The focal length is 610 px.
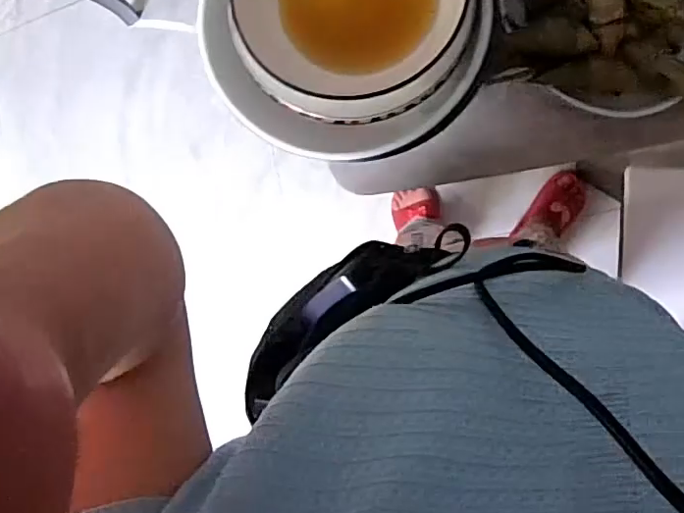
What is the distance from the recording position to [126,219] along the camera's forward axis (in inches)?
9.26

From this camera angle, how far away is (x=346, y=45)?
18.81 inches

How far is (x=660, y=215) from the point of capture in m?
0.911

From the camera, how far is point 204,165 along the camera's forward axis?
149.2cm
